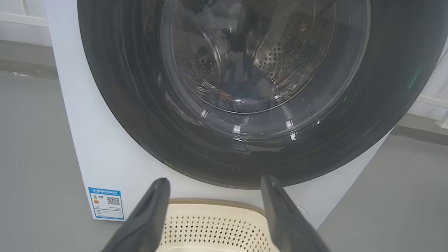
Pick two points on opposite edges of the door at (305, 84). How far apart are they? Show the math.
Real span: about 45.2 cm
Opposite edges: (96, 84), (425, 84)
Span in the image = 425 - 96 = 329 px
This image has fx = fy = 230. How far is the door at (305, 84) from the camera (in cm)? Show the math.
Depth = focal length * real span / span in the image = 230 * 45.2 / 329 = 31.6 cm
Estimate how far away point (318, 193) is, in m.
0.532
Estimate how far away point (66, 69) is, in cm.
33.7
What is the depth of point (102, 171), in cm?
45.2
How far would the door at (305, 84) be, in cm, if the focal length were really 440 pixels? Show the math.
Depth = focal length * real span / span in the image = 440 * 45.2 / 329 = 60.4 cm
